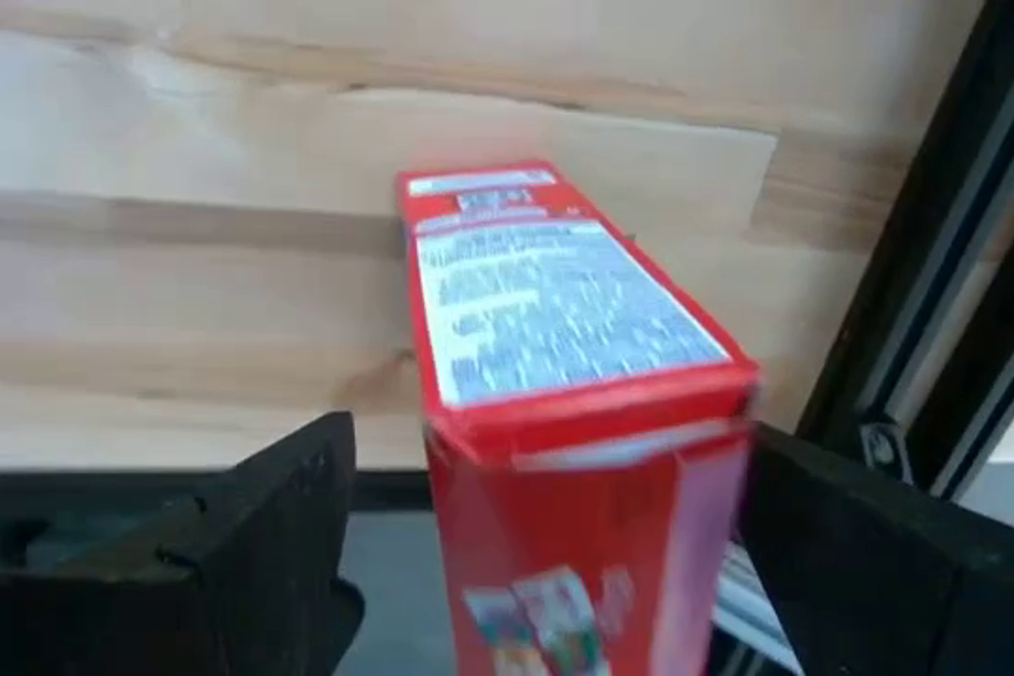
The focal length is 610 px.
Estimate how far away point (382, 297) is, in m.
0.189
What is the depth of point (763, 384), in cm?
22.9
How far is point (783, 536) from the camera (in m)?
0.087
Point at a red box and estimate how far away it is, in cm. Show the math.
Position in the image: (592, 382)
Endpoints: (426, 437), (747, 403)
Size in the image = √((747 − 426)² + (437 − 403)²) = 323 px
Real size ≈ 4.2 cm
Depth = focal length × real size / size in the image = 610 × 4.2 / 323 = 7.9 cm
